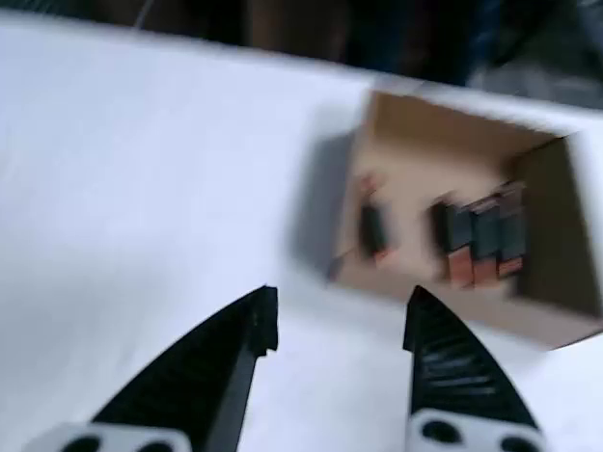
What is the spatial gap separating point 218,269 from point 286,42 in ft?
2.633

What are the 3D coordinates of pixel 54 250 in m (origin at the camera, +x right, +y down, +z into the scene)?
(-0.160, 0.016, 0.283)

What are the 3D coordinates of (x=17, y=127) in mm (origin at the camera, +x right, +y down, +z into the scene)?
(-219, -76, 337)

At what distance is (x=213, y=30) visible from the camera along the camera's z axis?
115.6 centimetres

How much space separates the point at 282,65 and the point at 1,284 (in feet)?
0.958

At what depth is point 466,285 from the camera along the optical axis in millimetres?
298

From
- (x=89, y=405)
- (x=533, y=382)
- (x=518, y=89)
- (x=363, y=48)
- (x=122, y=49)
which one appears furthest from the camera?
(x=518, y=89)

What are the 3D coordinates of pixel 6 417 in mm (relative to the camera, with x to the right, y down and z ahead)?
(-155, 101, 227)

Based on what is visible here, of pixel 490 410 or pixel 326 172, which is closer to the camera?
pixel 490 410

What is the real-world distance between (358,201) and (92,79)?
0.253 meters

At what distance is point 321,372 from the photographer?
0.261 m

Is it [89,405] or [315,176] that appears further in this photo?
[315,176]

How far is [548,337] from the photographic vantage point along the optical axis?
271 mm

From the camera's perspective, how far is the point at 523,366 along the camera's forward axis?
278mm

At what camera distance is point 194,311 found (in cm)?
27.2

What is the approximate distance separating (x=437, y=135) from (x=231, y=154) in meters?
0.162

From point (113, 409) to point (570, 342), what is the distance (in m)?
0.278

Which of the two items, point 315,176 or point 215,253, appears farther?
point 315,176

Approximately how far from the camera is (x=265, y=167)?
1.129 ft

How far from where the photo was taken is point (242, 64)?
16.14 inches

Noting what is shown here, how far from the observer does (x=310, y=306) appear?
0.283 meters

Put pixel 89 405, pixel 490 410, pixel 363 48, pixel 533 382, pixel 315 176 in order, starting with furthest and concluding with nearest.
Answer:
pixel 363 48 → pixel 315 176 → pixel 533 382 → pixel 89 405 → pixel 490 410

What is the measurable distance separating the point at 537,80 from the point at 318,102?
1473 millimetres
